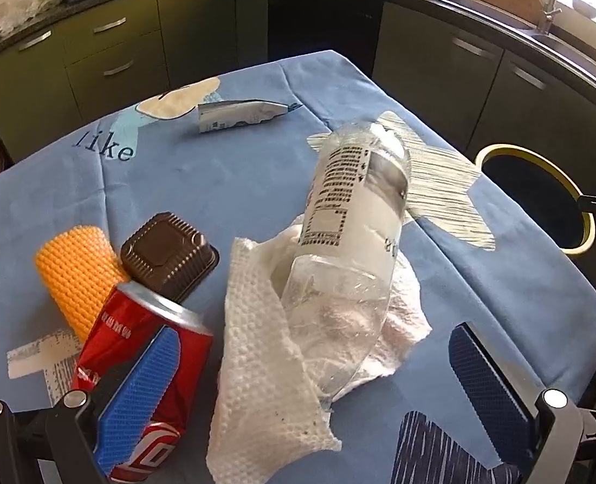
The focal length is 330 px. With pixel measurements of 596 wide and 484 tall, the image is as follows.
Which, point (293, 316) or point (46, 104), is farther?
point (46, 104)

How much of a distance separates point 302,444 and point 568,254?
41.2cm

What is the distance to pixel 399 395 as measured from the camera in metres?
0.203

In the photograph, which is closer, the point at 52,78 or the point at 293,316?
the point at 293,316

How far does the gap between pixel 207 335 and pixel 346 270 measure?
0.083m

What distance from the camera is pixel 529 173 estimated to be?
476mm

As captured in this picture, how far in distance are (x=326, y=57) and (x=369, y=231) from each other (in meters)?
0.426

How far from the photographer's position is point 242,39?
143.4 cm

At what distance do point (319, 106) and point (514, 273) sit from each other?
0.308 metres

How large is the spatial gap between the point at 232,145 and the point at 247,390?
28.4 centimetres

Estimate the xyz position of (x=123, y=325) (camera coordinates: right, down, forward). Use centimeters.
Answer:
(-8.6, 4.1, 14.5)

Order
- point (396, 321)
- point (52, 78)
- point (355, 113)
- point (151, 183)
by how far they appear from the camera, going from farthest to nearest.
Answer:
point (52, 78) > point (355, 113) > point (151, 183) > point (396, 321)

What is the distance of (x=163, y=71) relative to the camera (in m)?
1.338

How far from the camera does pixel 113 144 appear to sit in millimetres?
339

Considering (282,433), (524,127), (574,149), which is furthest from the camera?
(524,127)

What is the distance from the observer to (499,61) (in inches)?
24.97

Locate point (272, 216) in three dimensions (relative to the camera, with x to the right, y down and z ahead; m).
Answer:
(-0.022, -0.022, 0.295)

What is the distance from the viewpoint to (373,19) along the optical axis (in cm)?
85.6

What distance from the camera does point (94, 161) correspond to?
324 millimetres

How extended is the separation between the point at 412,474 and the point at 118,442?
18.7cm

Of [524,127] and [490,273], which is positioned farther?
[524,127]

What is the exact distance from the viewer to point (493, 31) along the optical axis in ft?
1.949

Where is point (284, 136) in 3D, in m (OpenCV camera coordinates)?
(-0.016, -0.120, 0.367)
